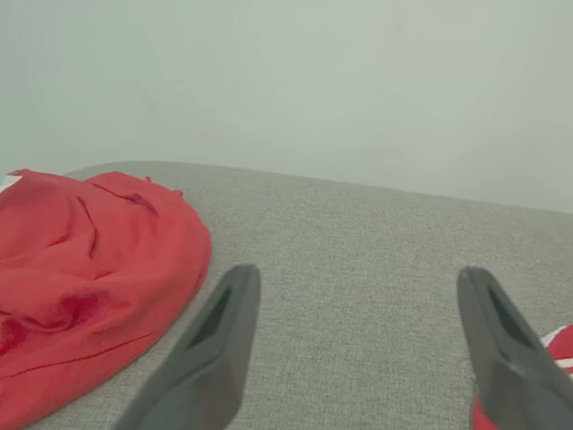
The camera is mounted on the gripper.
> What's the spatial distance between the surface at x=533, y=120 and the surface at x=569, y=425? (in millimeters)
Roughly 621 millimeters.
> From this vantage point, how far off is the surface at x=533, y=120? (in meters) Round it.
Roughly 0.60 meters.
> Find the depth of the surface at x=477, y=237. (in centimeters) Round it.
Around 38 centimeters.
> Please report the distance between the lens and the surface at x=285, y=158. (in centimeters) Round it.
About 68 centimeters from the camera.
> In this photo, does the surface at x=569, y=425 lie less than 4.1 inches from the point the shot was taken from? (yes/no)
yes
